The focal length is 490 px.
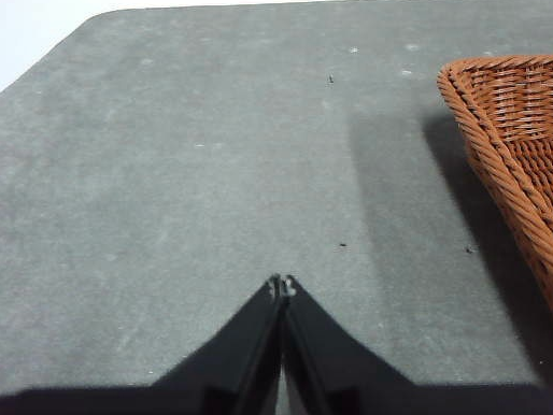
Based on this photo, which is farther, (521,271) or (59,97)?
(59,97)

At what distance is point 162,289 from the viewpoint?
0.281m

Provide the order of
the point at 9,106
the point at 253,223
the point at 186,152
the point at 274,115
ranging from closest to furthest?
the point at 253,223
the point at 186,152
the point at 274,115
the point at 9,106

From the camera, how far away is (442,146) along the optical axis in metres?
0.384

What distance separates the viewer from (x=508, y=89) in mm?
357

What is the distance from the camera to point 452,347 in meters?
0.241

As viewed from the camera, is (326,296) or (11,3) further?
(11,3)

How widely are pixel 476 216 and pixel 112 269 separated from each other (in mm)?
230

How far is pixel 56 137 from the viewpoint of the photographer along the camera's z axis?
42.9 centimetres

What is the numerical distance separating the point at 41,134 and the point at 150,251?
0.664ft

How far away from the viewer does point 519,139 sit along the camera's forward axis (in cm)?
36.6

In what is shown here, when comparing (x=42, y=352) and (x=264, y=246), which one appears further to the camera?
(x=264, y=246)

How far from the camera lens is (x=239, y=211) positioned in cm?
33.3

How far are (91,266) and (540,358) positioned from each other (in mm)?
248

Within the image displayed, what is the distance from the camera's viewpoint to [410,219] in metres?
0.317

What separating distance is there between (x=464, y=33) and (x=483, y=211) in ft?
1.138

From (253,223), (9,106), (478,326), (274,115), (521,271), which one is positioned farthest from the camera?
(9,106)

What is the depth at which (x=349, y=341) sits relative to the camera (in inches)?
3.70

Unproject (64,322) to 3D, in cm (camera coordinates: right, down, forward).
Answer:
(-11.4, 6.1, 26.7)

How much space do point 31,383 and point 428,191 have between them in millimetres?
263

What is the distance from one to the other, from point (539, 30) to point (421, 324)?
481 millimetres

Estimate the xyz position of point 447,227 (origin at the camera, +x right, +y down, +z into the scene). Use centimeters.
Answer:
(10.8, 1.3, 30.9)

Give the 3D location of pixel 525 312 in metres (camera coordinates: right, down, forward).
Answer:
(0.129, 0.054, 0.255)
